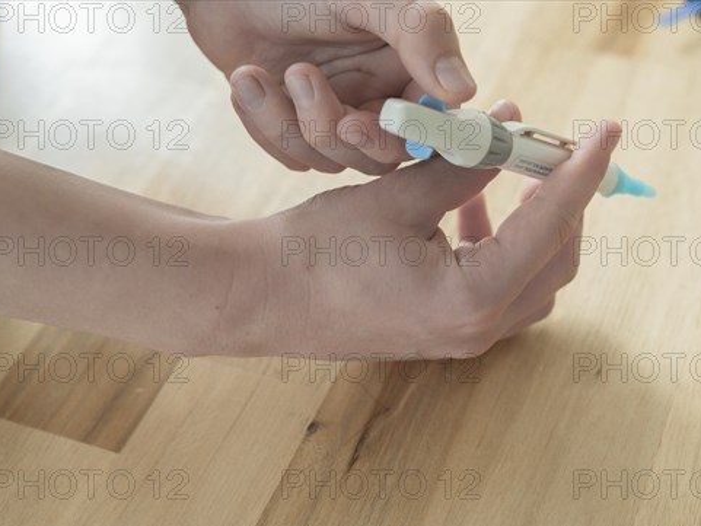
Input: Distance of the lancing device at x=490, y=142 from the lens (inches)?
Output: approx. 24.3 in
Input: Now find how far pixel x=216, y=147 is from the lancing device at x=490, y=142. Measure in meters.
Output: approx. 0.219 m
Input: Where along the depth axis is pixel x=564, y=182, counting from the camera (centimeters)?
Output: approx. 63.1 cm
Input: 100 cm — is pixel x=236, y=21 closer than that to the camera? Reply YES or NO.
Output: YES
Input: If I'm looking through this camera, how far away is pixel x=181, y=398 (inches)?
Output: approx. 26.8 in
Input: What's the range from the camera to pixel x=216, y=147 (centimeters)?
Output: approx. 78.6 cm
